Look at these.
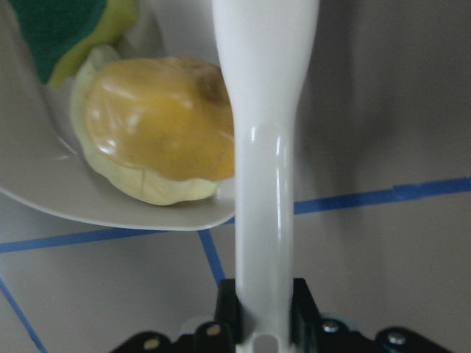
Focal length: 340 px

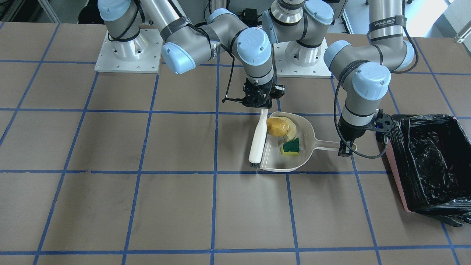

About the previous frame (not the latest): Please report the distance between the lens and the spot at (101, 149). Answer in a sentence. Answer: From where the picture was taken, the spot at (101, 149) is about 17.8 cm away.
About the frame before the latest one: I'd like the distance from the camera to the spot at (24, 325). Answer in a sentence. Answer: In camera coordinates, the spot at (24, 325) has a depth of 36.4 cm.
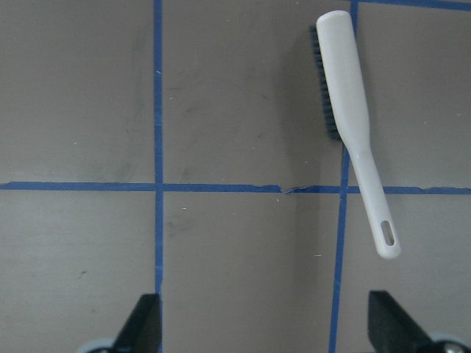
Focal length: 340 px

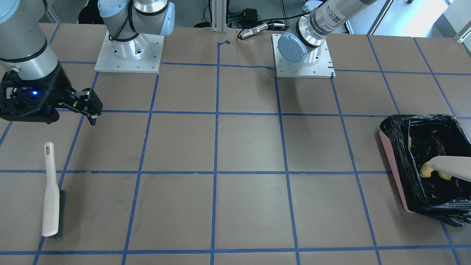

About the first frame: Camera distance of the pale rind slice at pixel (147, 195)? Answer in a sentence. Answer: The camera sees the pale rind slice at pixel (147, 195) at a depth of 21.9 cm.
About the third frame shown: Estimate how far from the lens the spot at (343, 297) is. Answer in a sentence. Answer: Along the camera's viewing axis, the spot at (343, 297) is 47.0 cm out.
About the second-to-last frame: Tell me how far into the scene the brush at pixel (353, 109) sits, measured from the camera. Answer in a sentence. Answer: The brush at pixel (353, 109) lies at roughly 37.9 cm from the camera.
